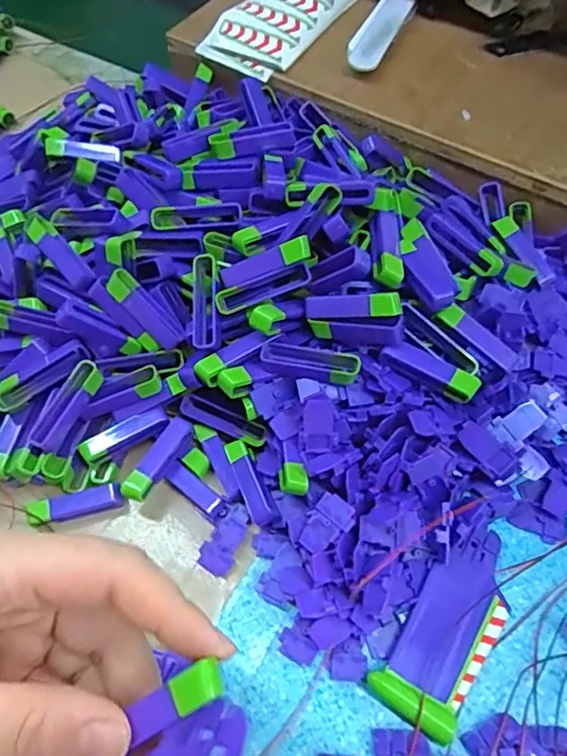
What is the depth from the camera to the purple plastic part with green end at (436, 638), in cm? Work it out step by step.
Edge pixels: (499, 539), (394, 713)
Physical size across the view ≈ 8.9 cm
Size in the image = √((499 − 394)² + (713 − 539)²) = 203 px
Focal length ≈ 570 px
Distance = focal length × physical size / size in the image = 570 × 8.9 / 203 = 25.0 cm
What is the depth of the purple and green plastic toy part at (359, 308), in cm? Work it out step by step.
Edge pixels: (304, 308), (401, 303)
Physical size across the view ≈ 4.5 cm
Size in the image = √((401 − 304)² + (308 − 303)²) = 97 px
Distance = focal length × physical size / size in the image = 570 × 4.5 / 97 = 26.4 cm
